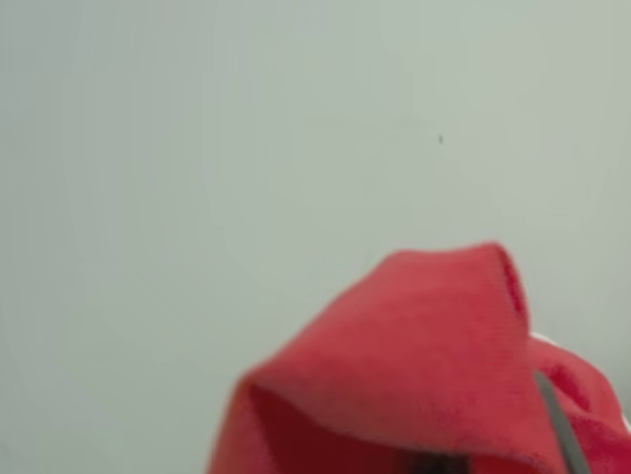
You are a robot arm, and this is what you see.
How far does the spot at pixel <630, 379> sit from the spot at pixel <74, 209> (mm)?
753
Let me know the depth of the spot at pixel <497, 74>. [mm]
709
Does the gap between the lens and the spot at pixel <630, 379> exceed 2100 millimeters?
no
Estimate the camera's range to the spot at pixel <383, 27>. [mm]
650
So how far away from us is the spot at pixel <460, 159> in this picture (mm)?
712
At what distance from the camera does the spot at pixel <94, 266> appear (mm)?
589
At what distance from the camera does the spot at pixel <137, 432> appear (mm)?
629
Give the depth of the spot at pixel <74, 209> relative to the camera. [mm]
577
